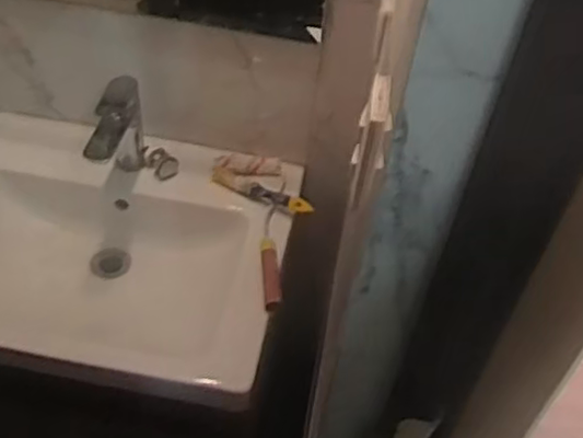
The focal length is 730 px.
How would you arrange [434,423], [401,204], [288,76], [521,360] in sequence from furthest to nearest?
1. [288,76]
2. [434,423]
3. [521,360]
4. [401,204]

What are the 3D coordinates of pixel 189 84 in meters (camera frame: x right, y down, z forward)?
(-0.163, -0.215, 1.160)

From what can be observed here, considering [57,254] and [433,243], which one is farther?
[57,254]

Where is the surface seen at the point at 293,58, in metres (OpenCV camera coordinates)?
(0.003, -0.243, 1.094)

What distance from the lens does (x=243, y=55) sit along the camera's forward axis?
3.576ft

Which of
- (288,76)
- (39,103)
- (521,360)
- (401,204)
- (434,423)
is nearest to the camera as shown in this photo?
(401,204)

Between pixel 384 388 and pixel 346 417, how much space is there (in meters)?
0.07

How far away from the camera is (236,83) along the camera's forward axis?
1.13m

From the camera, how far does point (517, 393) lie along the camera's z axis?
1.801 feet

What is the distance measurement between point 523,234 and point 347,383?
0.25 m

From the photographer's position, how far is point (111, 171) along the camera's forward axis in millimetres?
1201

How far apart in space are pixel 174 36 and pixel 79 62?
160 millimetres

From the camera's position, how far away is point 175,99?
117.5cm

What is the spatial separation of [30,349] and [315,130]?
1.873ft

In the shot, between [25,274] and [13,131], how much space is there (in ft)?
0.79

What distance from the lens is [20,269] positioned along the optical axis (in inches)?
45.00

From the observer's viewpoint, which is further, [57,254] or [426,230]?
[57,254]

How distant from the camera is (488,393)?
55.5 centimetres

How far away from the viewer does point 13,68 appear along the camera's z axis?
120.6 centimetres

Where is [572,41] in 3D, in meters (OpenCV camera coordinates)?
(0.140, -0.088, 0.356)

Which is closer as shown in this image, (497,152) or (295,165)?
(497,152)

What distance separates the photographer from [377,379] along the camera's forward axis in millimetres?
624

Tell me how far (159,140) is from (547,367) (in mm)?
813
